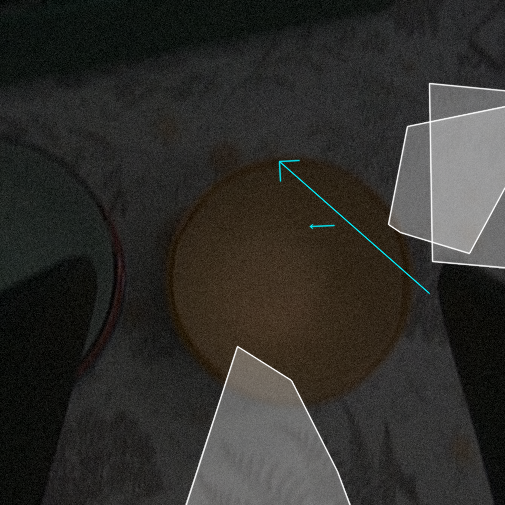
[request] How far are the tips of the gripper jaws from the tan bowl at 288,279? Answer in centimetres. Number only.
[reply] 17.1
